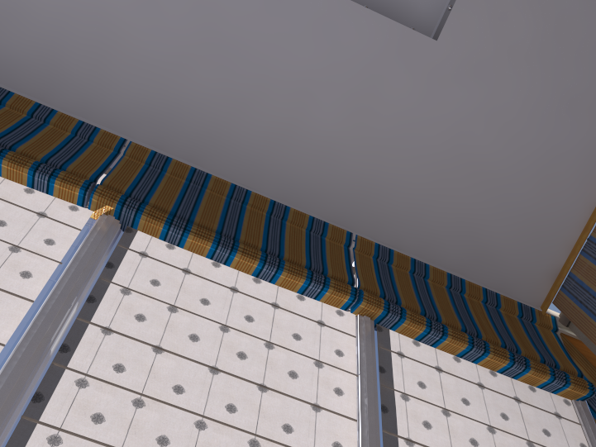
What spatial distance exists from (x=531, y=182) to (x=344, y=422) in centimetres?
228

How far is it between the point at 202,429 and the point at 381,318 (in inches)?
56.9

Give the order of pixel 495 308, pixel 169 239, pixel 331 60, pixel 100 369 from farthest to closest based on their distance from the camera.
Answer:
pixel 495 308 > pixel 331 60 > pixel 169 239 > pixel 100 369

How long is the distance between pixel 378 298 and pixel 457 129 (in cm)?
131

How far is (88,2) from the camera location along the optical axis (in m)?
4.39

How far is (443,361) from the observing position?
4.12 meters

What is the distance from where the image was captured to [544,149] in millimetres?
4734

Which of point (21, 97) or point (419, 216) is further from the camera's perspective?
point (419, 216)

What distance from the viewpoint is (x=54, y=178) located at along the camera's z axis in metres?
3.78

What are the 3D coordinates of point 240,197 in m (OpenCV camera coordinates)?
(-0.36, -0.16, 4.58)

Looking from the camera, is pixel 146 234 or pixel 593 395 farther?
pixel 593 395

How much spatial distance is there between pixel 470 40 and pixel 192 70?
173cm

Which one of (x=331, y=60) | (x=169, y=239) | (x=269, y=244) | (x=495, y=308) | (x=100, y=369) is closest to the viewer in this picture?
(x=100, y=369)

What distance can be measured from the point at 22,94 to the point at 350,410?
2.73 m

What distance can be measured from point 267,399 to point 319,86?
2108 millimetres

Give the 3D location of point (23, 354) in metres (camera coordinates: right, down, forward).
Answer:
(-1.07, 0.51, 2.88)

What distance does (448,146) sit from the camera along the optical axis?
470cm

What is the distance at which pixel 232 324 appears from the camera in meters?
3.62

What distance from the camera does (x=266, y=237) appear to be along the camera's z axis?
4.28m

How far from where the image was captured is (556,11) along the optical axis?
4.51 meters

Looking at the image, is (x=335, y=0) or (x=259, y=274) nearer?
(x=259, y=274)

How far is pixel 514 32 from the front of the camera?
178 inches

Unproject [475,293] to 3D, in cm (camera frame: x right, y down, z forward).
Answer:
(118, 46, 482)
